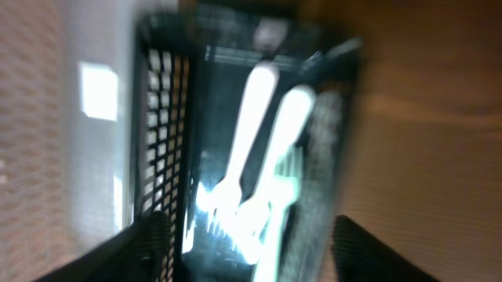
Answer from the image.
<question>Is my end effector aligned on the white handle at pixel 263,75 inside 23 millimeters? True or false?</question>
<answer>false</answer>
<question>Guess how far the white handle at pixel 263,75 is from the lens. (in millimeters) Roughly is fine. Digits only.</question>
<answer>215</answer>
